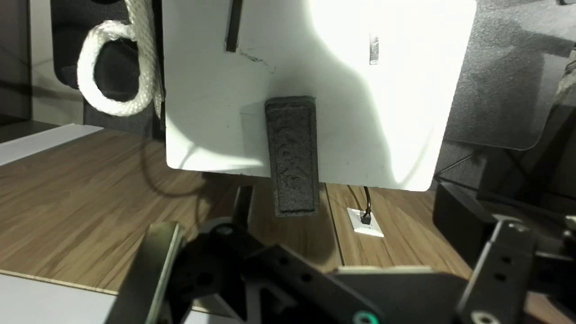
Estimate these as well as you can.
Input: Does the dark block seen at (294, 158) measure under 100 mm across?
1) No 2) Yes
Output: 2) Yes
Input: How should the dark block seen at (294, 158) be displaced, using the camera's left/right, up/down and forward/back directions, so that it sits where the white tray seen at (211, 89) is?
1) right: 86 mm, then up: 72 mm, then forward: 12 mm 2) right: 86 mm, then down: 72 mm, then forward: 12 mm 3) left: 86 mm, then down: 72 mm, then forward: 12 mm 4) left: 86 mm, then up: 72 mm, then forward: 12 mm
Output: 4) left: 86 mm, then up: 72 mm, then forward: 12 mm
